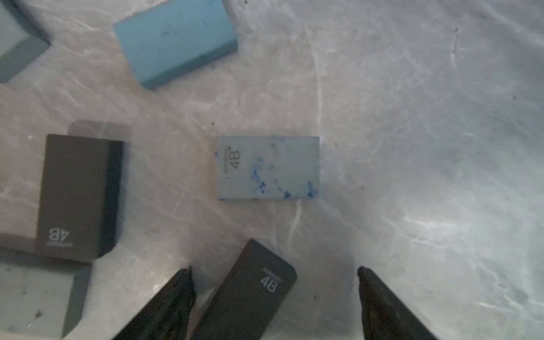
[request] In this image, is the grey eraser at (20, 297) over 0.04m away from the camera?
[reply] Yes.
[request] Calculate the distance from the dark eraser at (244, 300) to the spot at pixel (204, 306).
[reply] 0.022m.
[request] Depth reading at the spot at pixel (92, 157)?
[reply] 0.088m.
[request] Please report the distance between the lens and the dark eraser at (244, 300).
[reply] 0.095m.
